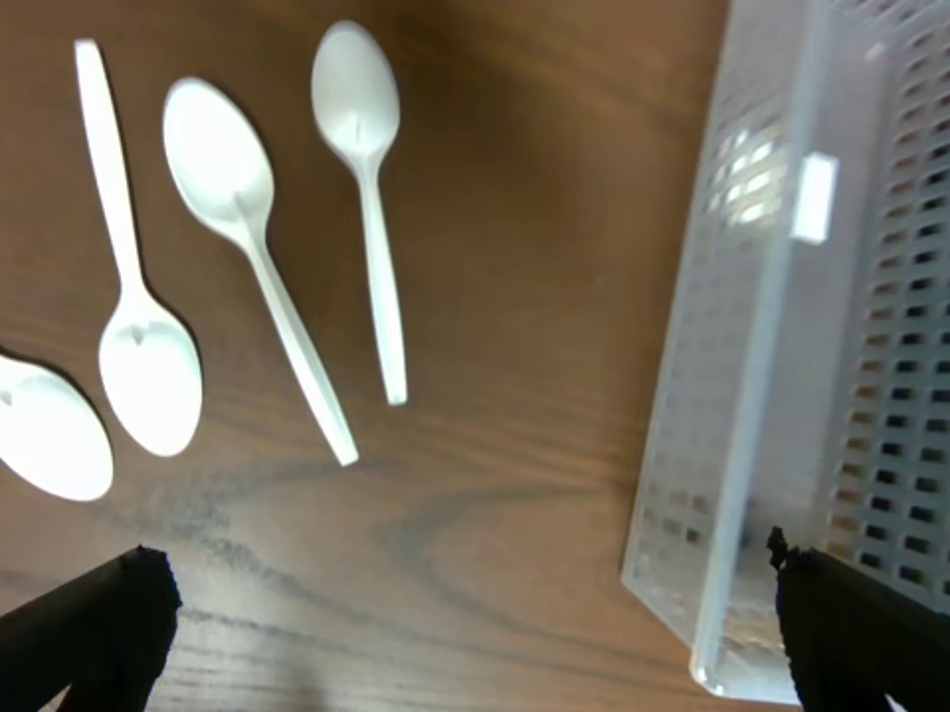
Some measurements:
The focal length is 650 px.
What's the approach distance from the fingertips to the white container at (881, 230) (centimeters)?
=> 25.3 cm
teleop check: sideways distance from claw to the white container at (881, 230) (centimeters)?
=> 21.2 cm right
